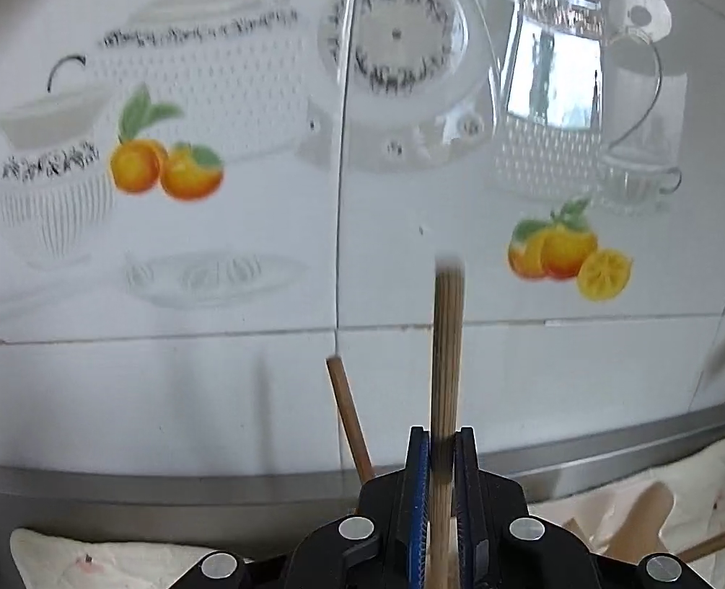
point (438, 61)-point (656, 585) closer to camera	Point (656, 585)
point (559, 453) ↔ point (710, 403) distance	0.200m
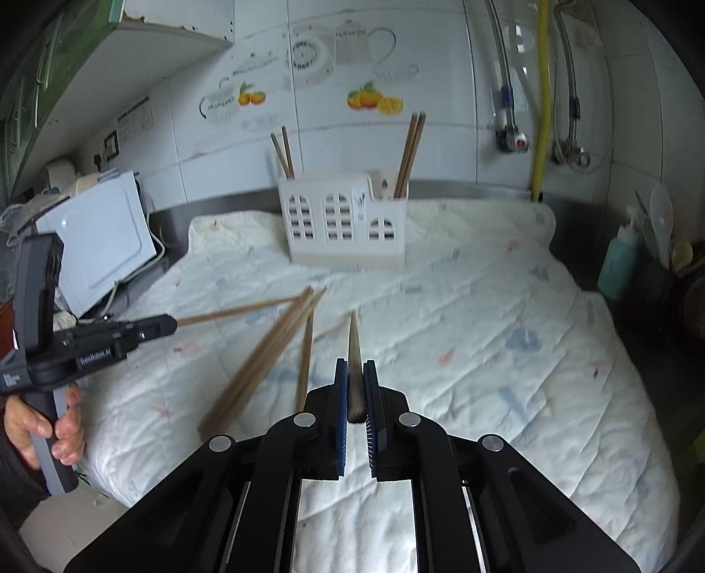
point (317, 369)-point (388, 432) closer to camera	Point (388, 432)
point (381, 214) ↔ point (317, 369) distance	0.231m
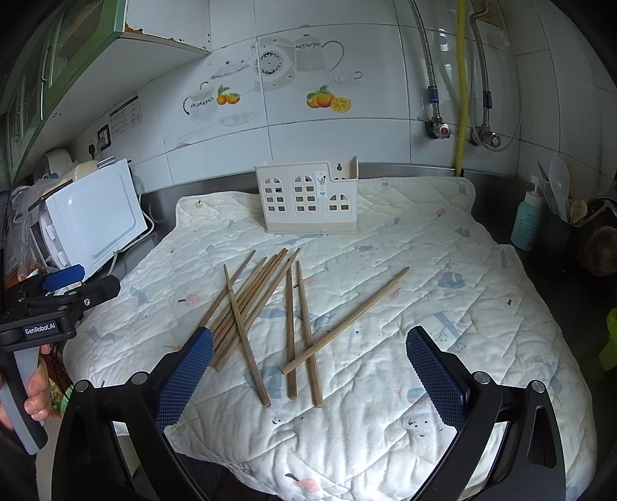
point (149, 206)-point (380, 252) closer to camera	Point (380, 252)
point (380, 252) ↔ point (195, 426) distance	0.360m
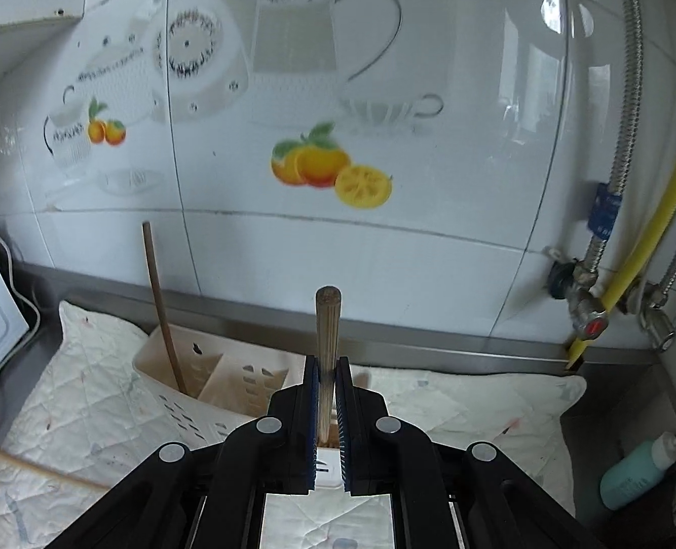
point (538, 420)-point (526, 59) closer to camera	Point (526, 59)
point (433, 329) ↔ point (201, 201) distance	0.267m
